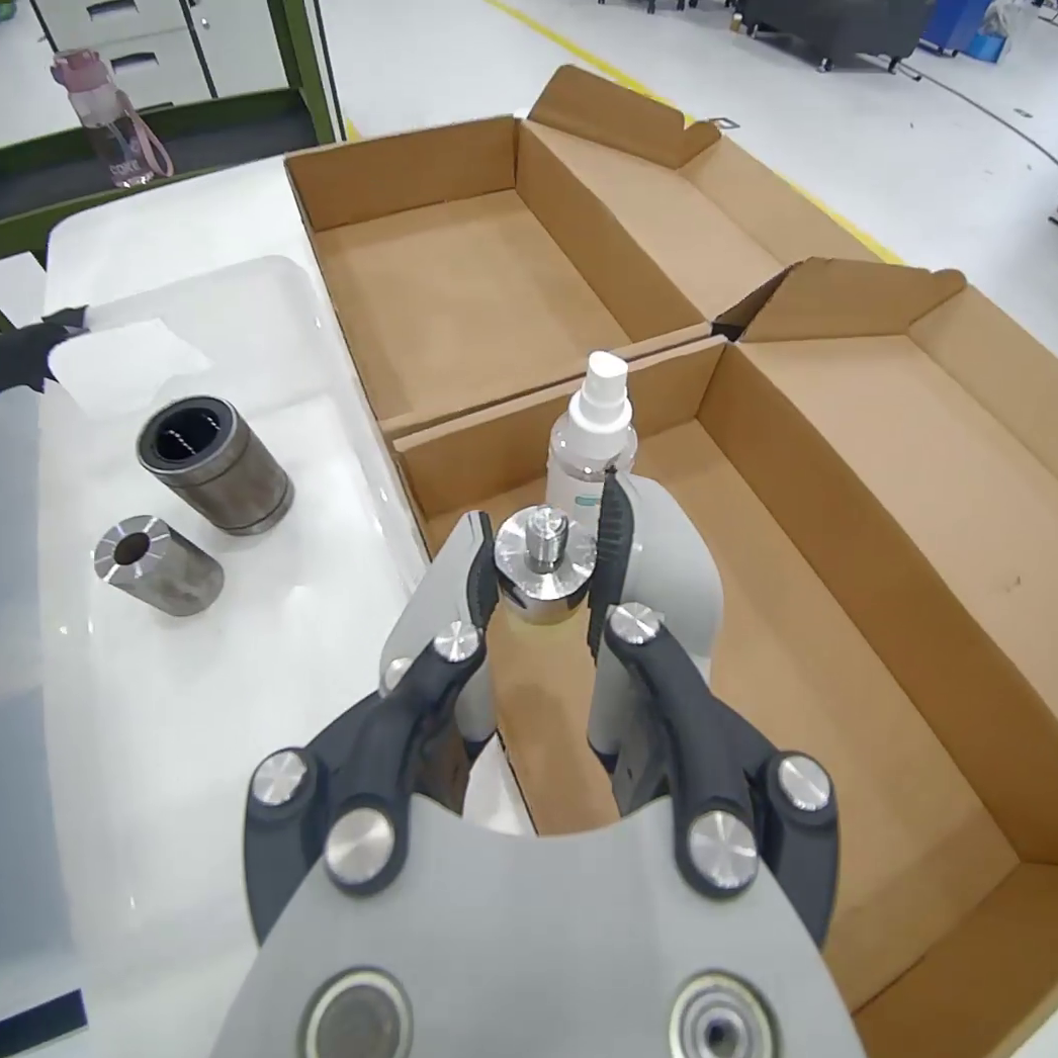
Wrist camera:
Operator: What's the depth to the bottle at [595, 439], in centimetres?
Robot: Approx. 19.6 centimetres.
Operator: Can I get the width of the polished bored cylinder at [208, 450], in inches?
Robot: Approx. 1.9 inches.
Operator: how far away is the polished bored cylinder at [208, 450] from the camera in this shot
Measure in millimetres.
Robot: Approx. 237 millimetres.
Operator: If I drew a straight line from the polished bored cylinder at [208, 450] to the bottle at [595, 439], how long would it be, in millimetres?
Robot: Approx. 194 millimetres.
